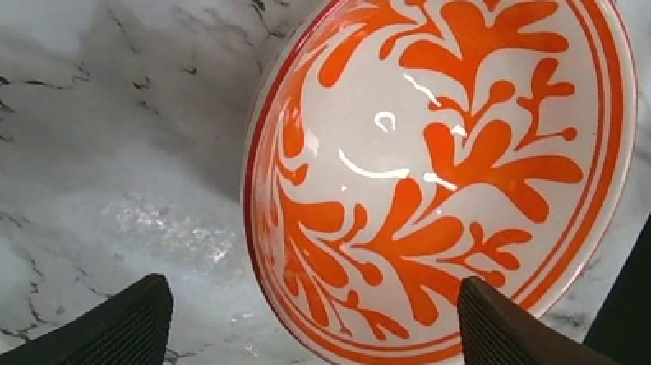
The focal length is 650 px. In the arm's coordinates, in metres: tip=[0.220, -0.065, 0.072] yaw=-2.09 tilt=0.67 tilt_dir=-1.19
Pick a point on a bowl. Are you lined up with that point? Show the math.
Bowl: at (446, 143)
Where the gripper would land if it went straight down: (287, 262)
Gap right in the picture ≈ 0.065 m
Gap up in the picture ≈ 0.017 m
Picture right, in the arm's axes = (cos(yaw), sin(yaw)) = (cos(-2.09), sin(-2.09)) = (-0.496, -0.868)
Picture up, in the arm's axes = (-sin(yaw), cos(yaw)) = (0.868, -0.496)
Move = gap right × picture right + gap up × picture up = 0.065 × (-0.496, -0.868) + 0.017 × (0.868, -0.496) = (-0.017, -0.065) m
Goal = tip + move = (0.220, -0.065) + (-0.017, -0.065) = (0.203, -0.130) m
Distance to move = √((-0.017)² + (-0.065)²) = 0.067 m
Lined up (within 0.02 m)? 0.067 ≥ 0.02, so no
